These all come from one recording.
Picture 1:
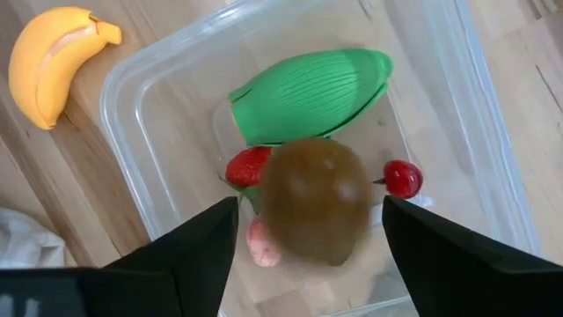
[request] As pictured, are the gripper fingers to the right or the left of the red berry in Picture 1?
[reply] left
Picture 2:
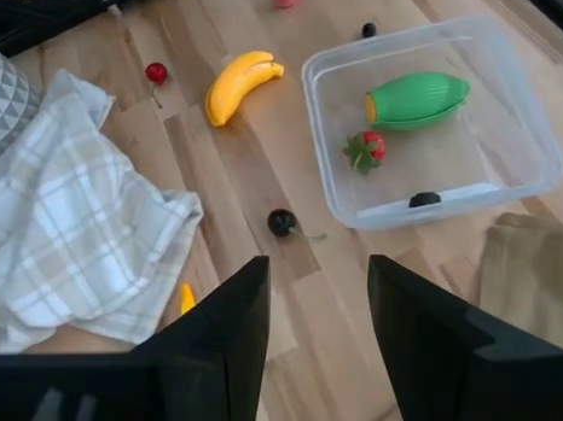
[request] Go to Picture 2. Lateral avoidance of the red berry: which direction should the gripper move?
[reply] right
